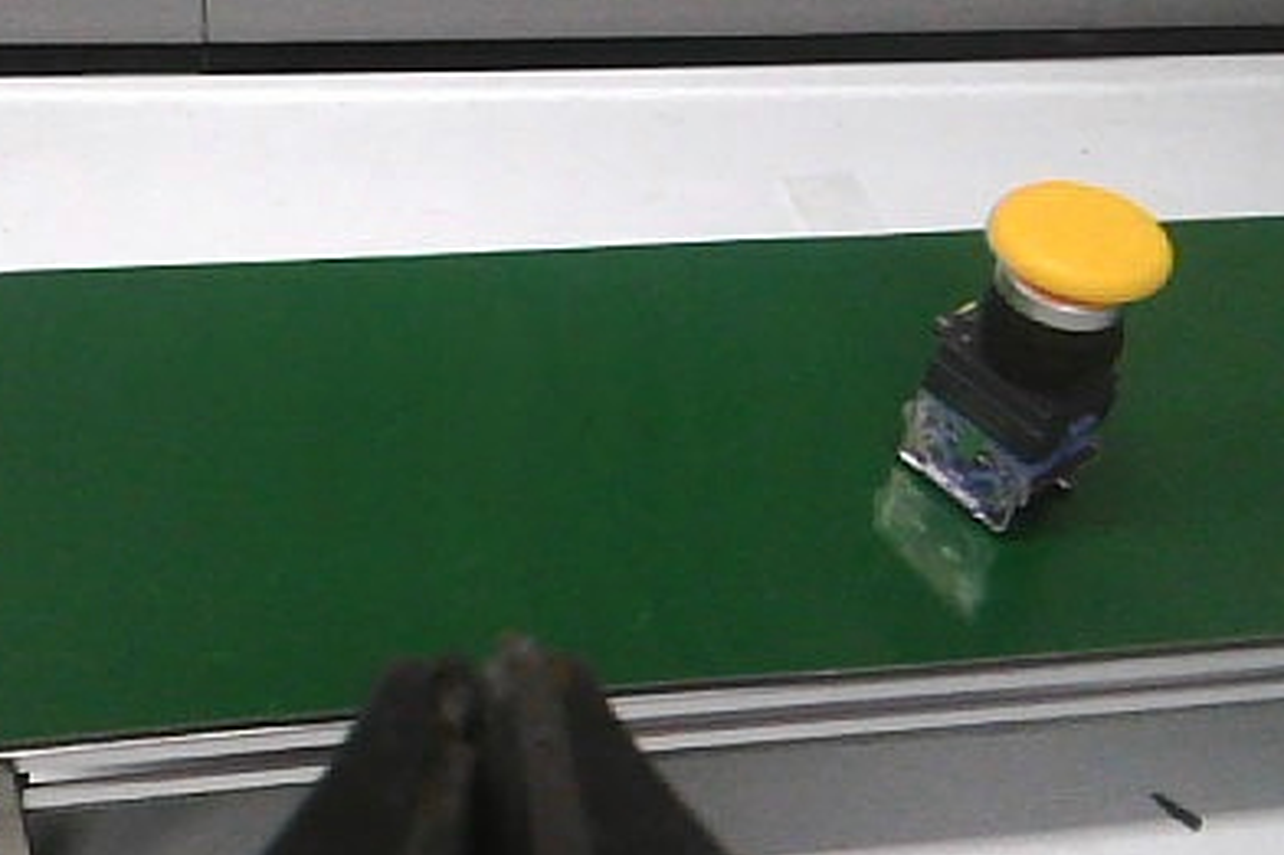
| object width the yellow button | 1.5 inches |
